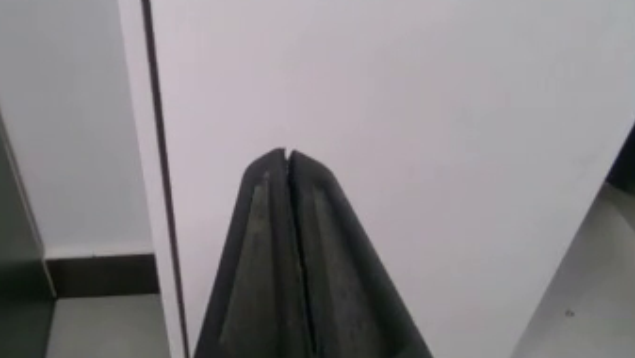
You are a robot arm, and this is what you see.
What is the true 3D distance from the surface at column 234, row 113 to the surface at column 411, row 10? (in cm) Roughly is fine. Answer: Roughly 9 cm.
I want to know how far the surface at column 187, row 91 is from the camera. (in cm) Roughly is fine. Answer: Roughly 29 cm.
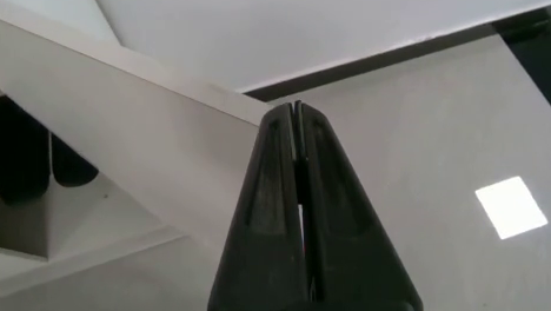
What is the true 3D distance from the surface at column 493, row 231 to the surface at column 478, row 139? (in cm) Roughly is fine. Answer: Roughly 24 cm.
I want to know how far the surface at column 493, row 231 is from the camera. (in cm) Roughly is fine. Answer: Roughly 95 cm.
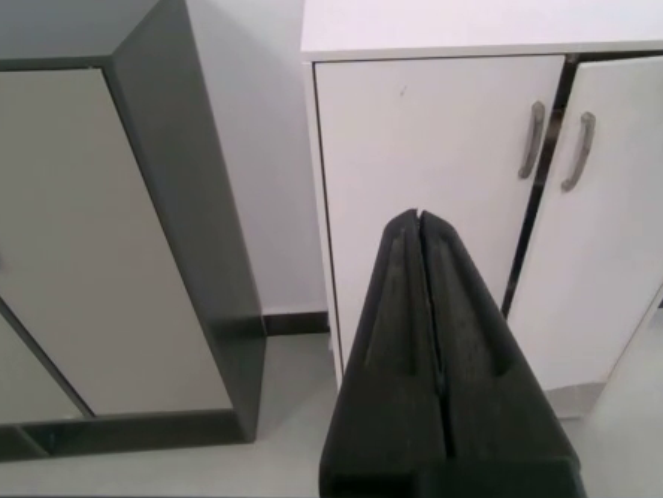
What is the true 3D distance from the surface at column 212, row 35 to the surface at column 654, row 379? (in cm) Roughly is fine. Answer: Roughly 111 cm.
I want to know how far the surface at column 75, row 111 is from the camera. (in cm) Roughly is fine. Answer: Roughly 51 cm.
